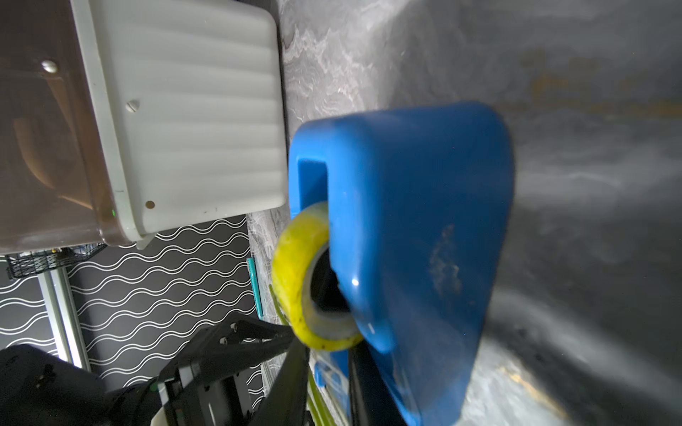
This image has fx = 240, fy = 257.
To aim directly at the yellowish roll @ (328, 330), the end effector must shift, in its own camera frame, up.
